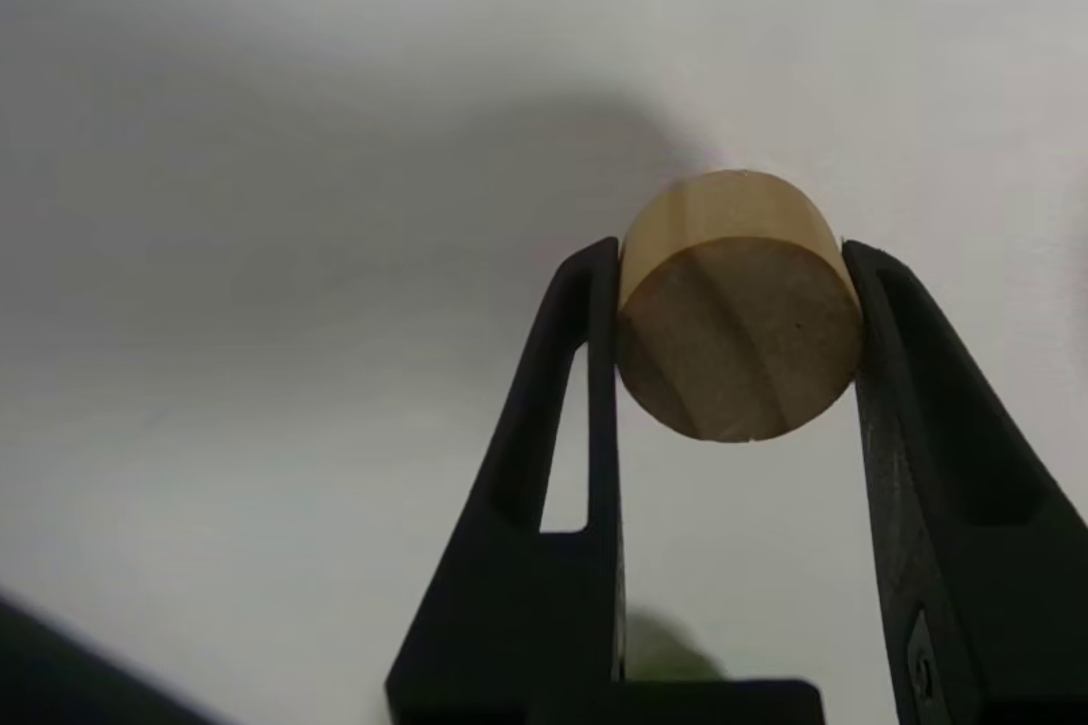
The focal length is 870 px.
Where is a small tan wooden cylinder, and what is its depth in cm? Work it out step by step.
Position in the image: (742, 317)
Opposite edges: (740, 171), (740, 441)
Span in the image = 441 - 171 = 270 px
Physical span: about 3.8 cm
Distance from the camera = focal length * physical span / span in the image = 870 * 3.8 / 270 = 12.2 cm
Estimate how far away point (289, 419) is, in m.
0.176
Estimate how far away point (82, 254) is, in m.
0.159
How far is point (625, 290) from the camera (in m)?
0.113
